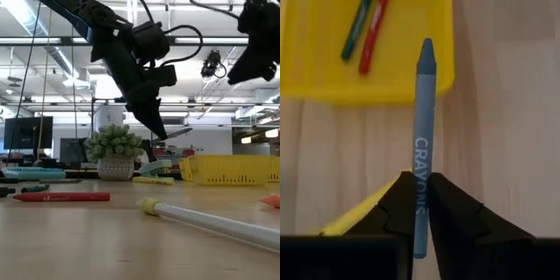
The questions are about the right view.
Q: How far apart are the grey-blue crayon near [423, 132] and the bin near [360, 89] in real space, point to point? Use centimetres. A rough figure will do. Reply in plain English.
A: In the real scene, the grey-blue crayon near [423, 132] and the bin near [360, 89] are separated by 7 centimeters, point to point.
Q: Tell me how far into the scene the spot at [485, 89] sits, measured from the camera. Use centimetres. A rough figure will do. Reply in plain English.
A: Measured from the camera, the spot at [485, 89] is 21 centimeters away.
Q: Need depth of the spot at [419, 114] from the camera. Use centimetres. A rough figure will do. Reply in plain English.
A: Judging by eye, the spot at [419, 114] is 10 centimeters from the camera.
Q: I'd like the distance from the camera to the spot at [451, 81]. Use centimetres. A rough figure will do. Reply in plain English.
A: The distance between the camera and the spot at [451, 81] comes out to 16 centimeters.
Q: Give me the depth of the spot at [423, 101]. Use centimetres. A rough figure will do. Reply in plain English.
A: The distance from the camera to the spot at [423, 101] is 10 centimeters.
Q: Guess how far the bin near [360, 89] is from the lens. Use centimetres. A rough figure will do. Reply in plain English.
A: In this image, the depth of the bin near [360, 89] is roughly 16 centimeters.
